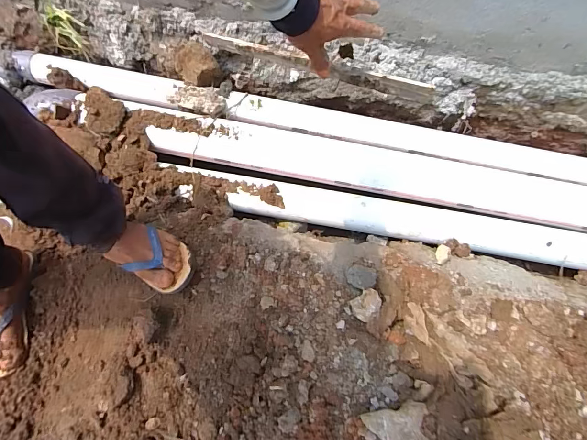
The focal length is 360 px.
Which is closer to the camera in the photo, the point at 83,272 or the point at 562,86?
the point at 83,272

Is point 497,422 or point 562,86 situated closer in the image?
point 497,422

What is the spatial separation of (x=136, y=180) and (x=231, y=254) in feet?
1.02

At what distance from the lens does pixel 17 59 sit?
959 mm

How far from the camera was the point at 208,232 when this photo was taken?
77.4 centimetres

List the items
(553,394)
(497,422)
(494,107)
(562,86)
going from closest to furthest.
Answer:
(497,422)
(553,394)
(562,86)
(494,107)

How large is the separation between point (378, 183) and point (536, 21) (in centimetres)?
45.3

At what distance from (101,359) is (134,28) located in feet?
2.66

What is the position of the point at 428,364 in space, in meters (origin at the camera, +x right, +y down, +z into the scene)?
(0.224, 0.240, 0.598)

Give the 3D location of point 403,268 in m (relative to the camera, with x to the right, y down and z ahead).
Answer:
(0.227, 0.100, 0.748)

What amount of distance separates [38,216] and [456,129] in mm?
964

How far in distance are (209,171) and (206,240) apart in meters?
0.22

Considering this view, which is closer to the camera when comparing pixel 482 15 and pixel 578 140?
pixel 482 15

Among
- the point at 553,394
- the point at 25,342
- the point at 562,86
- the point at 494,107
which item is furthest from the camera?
the point at 494,107

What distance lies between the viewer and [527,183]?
89.1 cm

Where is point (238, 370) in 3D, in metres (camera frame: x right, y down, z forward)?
(-0.100, 0.273, 0.653)

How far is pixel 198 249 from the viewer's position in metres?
0.74

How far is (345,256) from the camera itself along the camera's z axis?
76.3 centimetres

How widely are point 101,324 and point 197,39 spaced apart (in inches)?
28.02

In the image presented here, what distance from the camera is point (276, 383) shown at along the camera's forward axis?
62.4 centimetres

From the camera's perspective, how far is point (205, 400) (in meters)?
0.64

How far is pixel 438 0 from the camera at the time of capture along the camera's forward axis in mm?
737

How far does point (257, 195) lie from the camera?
2.826 feet
